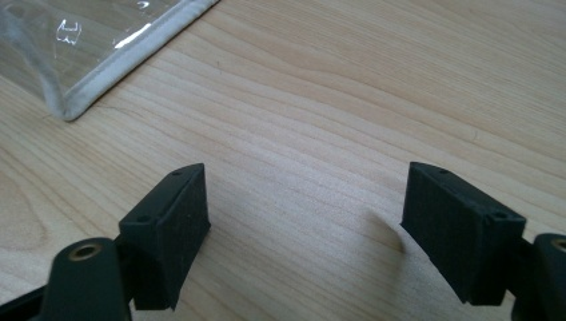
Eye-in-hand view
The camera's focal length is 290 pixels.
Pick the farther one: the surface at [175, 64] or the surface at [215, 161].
surface at [175, 64]
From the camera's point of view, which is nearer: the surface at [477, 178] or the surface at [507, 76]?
surface at [477, 178]
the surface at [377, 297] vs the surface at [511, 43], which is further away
surface at [511, 43]
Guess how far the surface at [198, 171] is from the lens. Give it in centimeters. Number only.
8.3
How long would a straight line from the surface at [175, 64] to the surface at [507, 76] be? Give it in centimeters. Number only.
18.0
